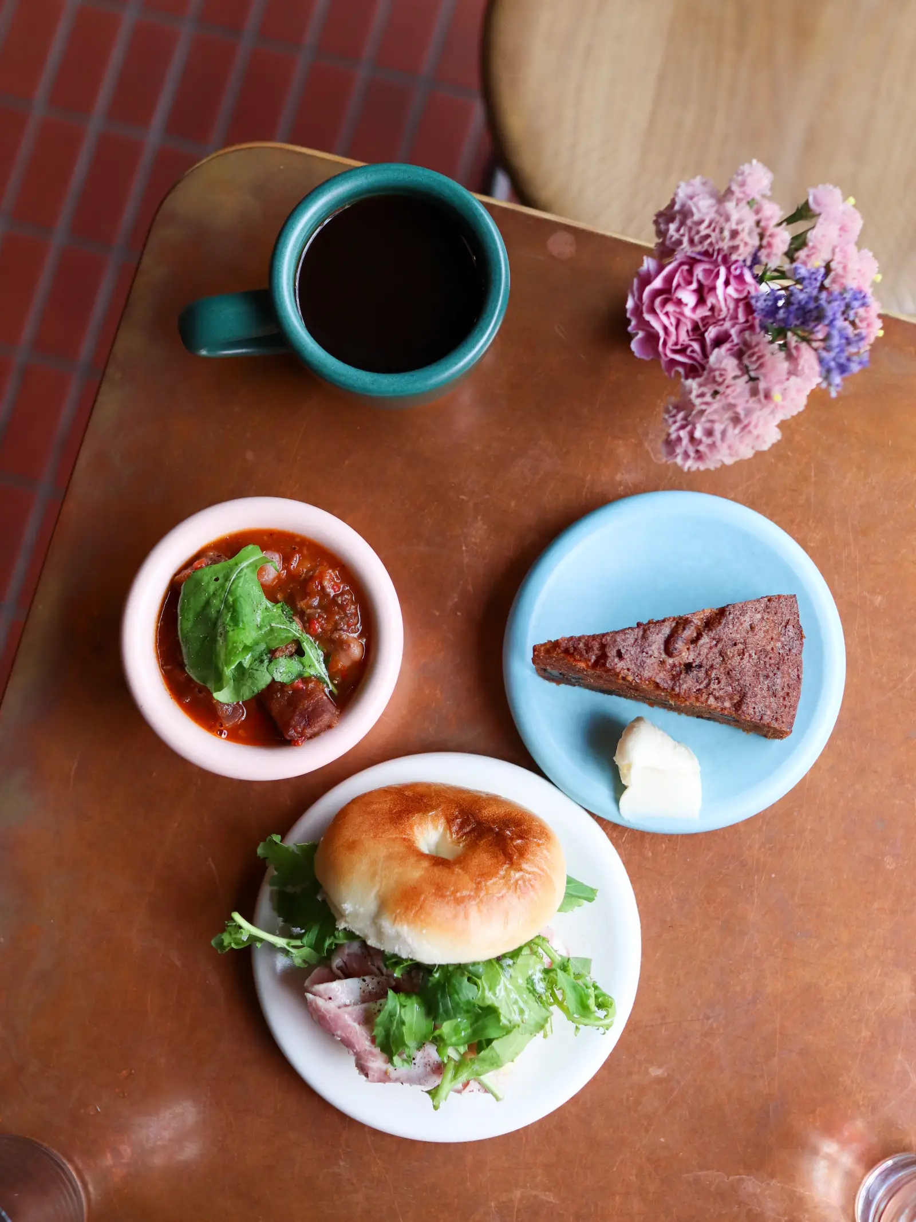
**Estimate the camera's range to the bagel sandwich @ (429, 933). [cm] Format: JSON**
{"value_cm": 56.0}

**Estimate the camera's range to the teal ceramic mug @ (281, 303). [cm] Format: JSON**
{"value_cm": 56.1}

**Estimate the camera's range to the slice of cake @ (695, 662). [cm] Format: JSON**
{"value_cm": 63.3}

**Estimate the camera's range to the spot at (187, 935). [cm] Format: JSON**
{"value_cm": 63.5}

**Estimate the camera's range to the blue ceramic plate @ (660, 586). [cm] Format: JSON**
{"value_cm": 64.5}

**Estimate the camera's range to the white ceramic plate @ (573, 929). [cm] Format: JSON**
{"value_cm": 62.7}

